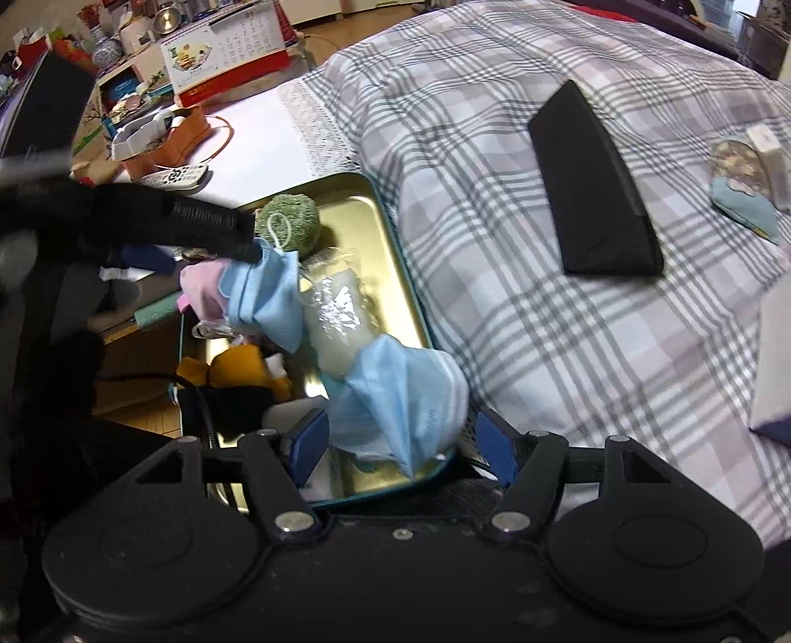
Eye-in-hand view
grip width for the blue face mask at [399, 407] - 7.3 cm.
Euclidean the gold tin tray at [355, 222]–the blue face mask at [399, 407] - 21.2 cm.
nearest pick (the blue face mask at [399, 407], the plaid bedspread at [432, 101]) - The blue face mask.
the gold tin tray distance from viewpoint - 34.9 cm.
